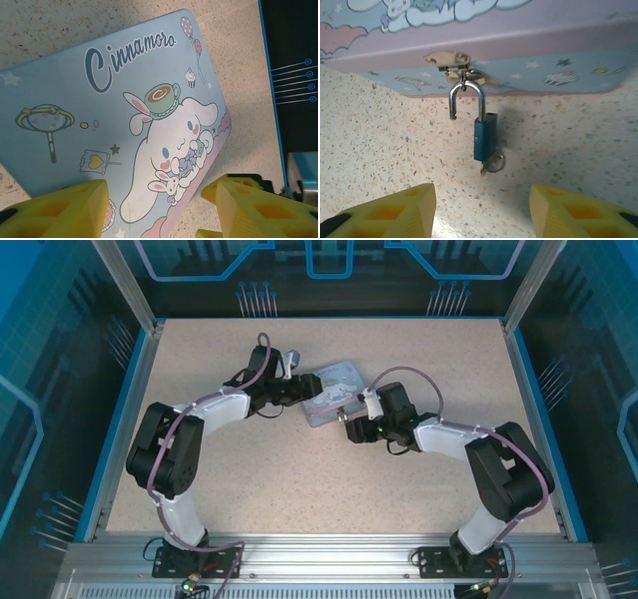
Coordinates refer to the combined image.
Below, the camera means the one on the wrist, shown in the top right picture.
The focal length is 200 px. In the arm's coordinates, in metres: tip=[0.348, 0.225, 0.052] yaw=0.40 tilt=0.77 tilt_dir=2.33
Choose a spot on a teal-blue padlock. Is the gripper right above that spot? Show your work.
Teal-blue padlock: pixel (484, 138)
Going straight down, the gripper lands at: (502, 186)
Offset right in the image: about -0.003 m
Offset up in the image: about 0.028 m
Image right, in the arm's axes = (cos(yaw), sin(yaw)) = (cos(0.40), sin(0.40)) = (0.921, 0.389)
Image up, in the arm's axes = (-sin(yaw), cos(yaw)) = (-0.389, 0.921)
Move = offset right * image right + offset up * image up = -0.003 * (0.921, 0.389) + 0.028 * (-0.389, 0.921) = (-0.014, 0.025) m
New position = tip + move = (0.348, 0.225) + (-0.014, 0.025) = (0.334, 0.250) m
Distance to move = sqrt((-0.014)^2 + 0.025^2) = 0.029 m
Lined up (within 0.02 m)? 0.029 >= 0.02, so no
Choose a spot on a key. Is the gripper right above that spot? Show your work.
Key: pixel (494, 162)
Going straight down, the gripper lands at: (502, 186)
Offset right in the image: about -0.005 m
Offset up in the image: about 0.015 m
Image right, in the arm's axes = (cos(yaw), sin(yaw)) = (cos(0.40), sin(0.40)) = (0.921, 0.389)
Image up, in the arm's axes = (-sin(yaw), cos(yaw)) = (-0.389, 0.921)
Move = offset right * image right + offset up * image up = -0.005 * (0.921, 0.389) + 0.015 * (-0.389, 0.921) = (-0.010, 0.012) m
New position = tip + move = (0.348, 0.225) + (-0.010, 0.012) = (0.338, 0.237) m
Distance to move = sqrt((-0.010)^2 + 0.012^2) = 0.016 m
Lined up (within 0.02 m)? 0.016 < 0.02, so yes
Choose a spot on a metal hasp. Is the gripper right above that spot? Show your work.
Metal hasp: pixel (451, 61)
Going straight down, the gripper lands at: (502, 186)
Offset right in the image: about -0.007 m
Offset up in the image: about 0.058 m
Image right, in the arm's axes = (cos(yaw), sin(yaw)) = (cos(0.40), sin(0.40)) = (0.921, 0.389)
Image up, in the arm's axes = (-sin(yaw), cos(yaw)) = (-0.389, 0.921)
Move = offset right * image right + offset up * image up = -0.007 * (0.921, 0.389) + 0.058 * (-0.389, 0.921) = (-0.029, 0.051) m
New position = tip + move = (0.348, 0.225) + (-0.029, 0.051) = (0.319, 0.276) m
Distance to move = sqrt((-0.029)^2 + 0.051^2) = 0.059 m
Lined up (within 0.02 m)? 0.059 >= 0.02, so no
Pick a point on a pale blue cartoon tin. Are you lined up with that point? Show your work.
Pale blue cartoon tin: pixel (528, 44)
Going straight down, the gripper lands at: (502, 186)
Offset right in the image: about 0.029 m
Offset up in the image: about 0.055 m
Image right, in the arm's axes = (cos(yaw), sin(yaw)) = (cos(0.40), sin(0.40)) = (0.921, 0.389)
Image up, in the arm's axes = (-sin(yaw), cos(yaw)) = (-0.389, 0.921)
Move = offset right * image right + offset up * image up = 0.029 * (0.921, 0.389) + 0.055 * (-0.389, 0.921) = (0.005, 0.062) m
New position = tip + move = (0.348, 0.225) + (0.005, 0.062) = (0.353, 0.287) m
Distance to move = sqrt(0.005^2 + 0.062^2) = 0.062 m
Lined up (within 0.02 m)? 0.062 >= 0.02, so no
